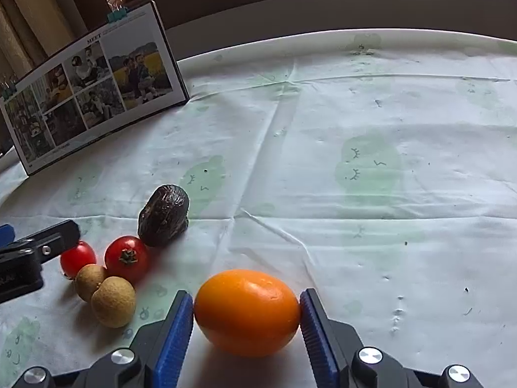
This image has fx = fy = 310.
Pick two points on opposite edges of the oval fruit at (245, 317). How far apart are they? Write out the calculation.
Actual size ≈ 3.4 cm
Edge pixels: (241, 356), (252, 270)
Size in the image = √((252 - 241)² + (356 - 270)²) = 87 px
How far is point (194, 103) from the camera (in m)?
0.340
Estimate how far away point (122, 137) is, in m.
0.348
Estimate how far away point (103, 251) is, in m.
0.210
